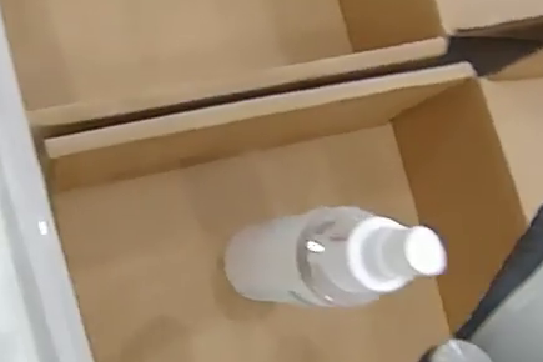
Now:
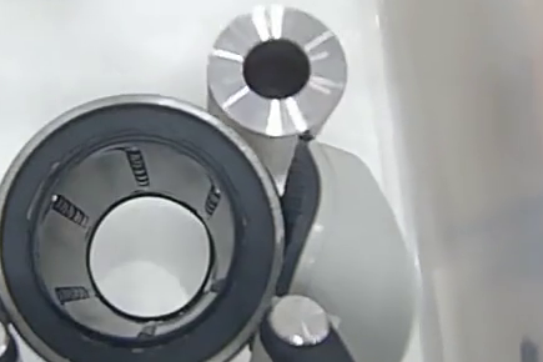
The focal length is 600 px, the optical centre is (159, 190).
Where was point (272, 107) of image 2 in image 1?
out of view
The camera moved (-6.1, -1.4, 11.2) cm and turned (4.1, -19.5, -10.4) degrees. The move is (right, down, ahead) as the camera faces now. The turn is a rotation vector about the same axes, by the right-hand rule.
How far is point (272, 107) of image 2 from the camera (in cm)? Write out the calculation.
Match in image 1: out of view, so can't triangulate
Estimated depth ~ 16.0 cm
